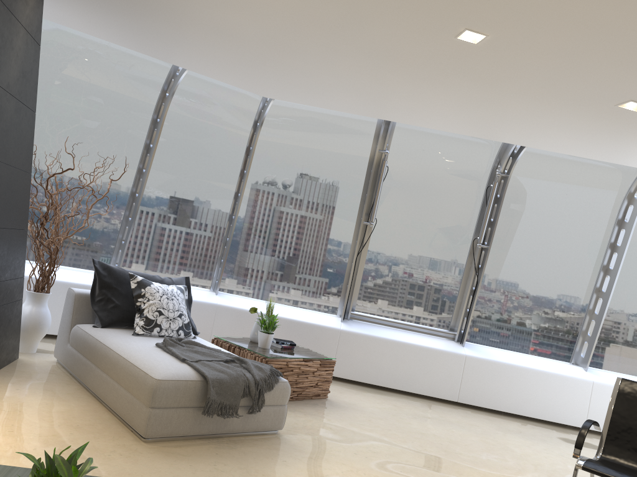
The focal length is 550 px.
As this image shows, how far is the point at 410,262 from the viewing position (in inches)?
276

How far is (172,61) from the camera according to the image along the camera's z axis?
504 cm

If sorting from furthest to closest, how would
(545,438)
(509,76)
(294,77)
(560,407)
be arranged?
(560,407)
(545,438)
(294,77)
(509,76)

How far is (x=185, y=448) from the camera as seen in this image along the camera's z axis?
11.8 feet

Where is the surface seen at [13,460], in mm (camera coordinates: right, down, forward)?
(-1624, 1186, 2942)

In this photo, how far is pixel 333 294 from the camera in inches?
283

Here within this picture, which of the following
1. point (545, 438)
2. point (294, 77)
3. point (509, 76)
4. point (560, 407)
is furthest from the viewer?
point (560, 407)

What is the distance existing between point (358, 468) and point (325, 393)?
1850 millimetres

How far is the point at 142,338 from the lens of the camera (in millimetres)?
4565

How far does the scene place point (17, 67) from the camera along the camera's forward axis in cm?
356

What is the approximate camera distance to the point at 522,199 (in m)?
6.71

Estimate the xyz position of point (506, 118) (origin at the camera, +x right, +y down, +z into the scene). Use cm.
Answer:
(162, -104, 477)

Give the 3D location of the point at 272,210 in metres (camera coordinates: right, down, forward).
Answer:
(-0.58, -0.36, 6.99)

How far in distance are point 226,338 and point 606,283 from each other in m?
4.69

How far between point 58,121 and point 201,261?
2349 millimetres

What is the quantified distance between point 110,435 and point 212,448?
0.66m

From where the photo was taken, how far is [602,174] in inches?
254

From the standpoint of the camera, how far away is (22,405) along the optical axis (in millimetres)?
3770

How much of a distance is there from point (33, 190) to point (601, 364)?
7.14 meters

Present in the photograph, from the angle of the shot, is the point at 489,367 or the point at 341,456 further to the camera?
the point at 489,367

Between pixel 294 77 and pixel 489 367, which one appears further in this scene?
pixel 489 367

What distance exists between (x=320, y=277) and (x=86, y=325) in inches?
123

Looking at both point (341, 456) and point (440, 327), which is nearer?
point (341, 456)
